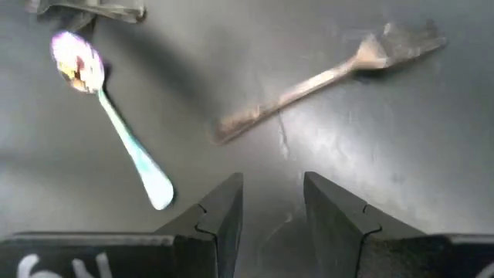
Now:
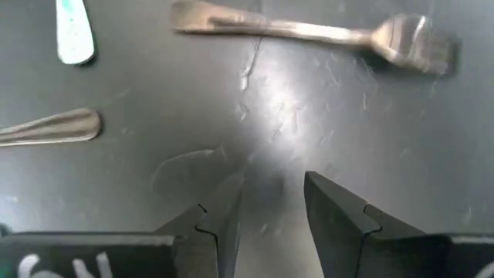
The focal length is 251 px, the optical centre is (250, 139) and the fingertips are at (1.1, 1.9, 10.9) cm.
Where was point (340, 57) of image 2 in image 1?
[344, 87]
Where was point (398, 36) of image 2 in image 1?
[379, 46]
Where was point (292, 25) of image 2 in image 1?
[293, 90]
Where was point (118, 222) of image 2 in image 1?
out of view
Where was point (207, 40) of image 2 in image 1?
[243, 137]
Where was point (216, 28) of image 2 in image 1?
[244, 127]
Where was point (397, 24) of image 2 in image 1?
[371, 39]
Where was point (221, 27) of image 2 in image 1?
[247, 124]
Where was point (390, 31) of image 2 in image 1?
[369, 46]
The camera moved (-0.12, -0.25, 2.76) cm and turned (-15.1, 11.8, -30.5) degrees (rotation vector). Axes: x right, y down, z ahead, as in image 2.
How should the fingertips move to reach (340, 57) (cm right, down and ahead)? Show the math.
Match in image 1: (344, 87)
Lens distortion: small
Without the rotation = (344, 87) rotated by (15.1, -11.8, 30.5) degrees = (325, 65)
Shift in x = 325 - 340 = -15 px
Pixels from centre = 325 - 250 = 75 px
Depth = (focal length * move right - pixels from centre * move ahead) / shift = (251 * (-0.12) - 75 * 2.76) / (-15) = (-30.12 - 207) / (-15) = -237.12 / (-15) = 15.8 cm
Right of the camera = (x - centre x) * depth / focal length = (340 - 250) * 15.8 / 251 = 5.7 cm
Down from the camera = (y - centre y) * depth / focal length = (57 - 139) * 15.8 / 251 = -5.2 cm
Offset = (right, down, depth) - fingertips = (5.7, -5.2, 15.8) - (1.1, 1.9, 10.9) = (4.6, -7.1, 4.9) cm
Between the fingers? no
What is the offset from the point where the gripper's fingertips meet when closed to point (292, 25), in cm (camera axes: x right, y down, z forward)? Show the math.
Match in image 1: (293, 90)
Lens distortion: small, but the parallax is too slight for a reliable depth
Estimated depth ~ 15.3 cm
Right of the camera = (x - centre x) * depth / focal length = (292 - 250) * 15.3 / 251 = 2.6 cm
Down from the camera = (y - centre y) * depth / focal length = (25 - 139) * 15.3 / 251 = -6.9 cm
Offset = (right, down, depth) - fingertips = (2.6, -6.9, 15.3) - (1.1, 1.9, 10.9) = (1.5, -8.8, 4.4) cm
Between the fingers? no
